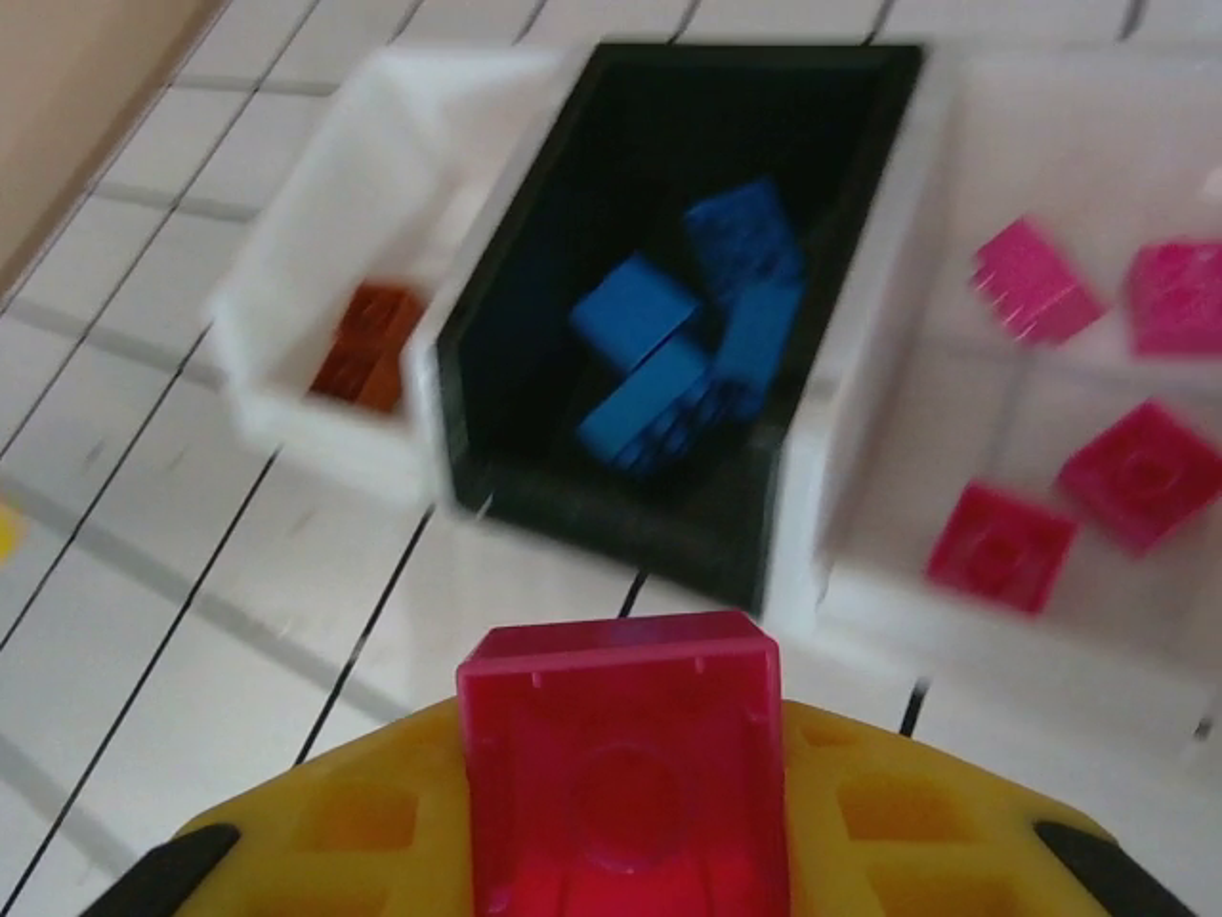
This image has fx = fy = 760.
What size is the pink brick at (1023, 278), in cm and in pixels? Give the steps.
Physical span ~ 4.3 cm
Opposite edges: (991, 239), (1070, 337)
Span in pixels = sqrt((1070 - 991)**2 + (337 - 239)**2) = 126 px
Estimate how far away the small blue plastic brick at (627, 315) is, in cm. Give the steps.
Physical span ~ 3.7 cm
Opposite edges: (596, 347), (666, 277)
Span in pixels = sqrt((666 - 596)**2 + (347 - 277)**2) = 99 px
Depth = focal length * physical span / span in pixels = 760 * 3.7 / 99 = 28.4 cm
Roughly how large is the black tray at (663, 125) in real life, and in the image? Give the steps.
Physical span ~ 17.7 cm
Opposite edges: (577, 544), (726, 46)
Span in pixels = sqrt((726 - 577)**2 + (544 - 46)**2) = 520 px
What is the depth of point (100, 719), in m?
0.334
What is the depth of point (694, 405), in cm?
26.6
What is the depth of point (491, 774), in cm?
7.1
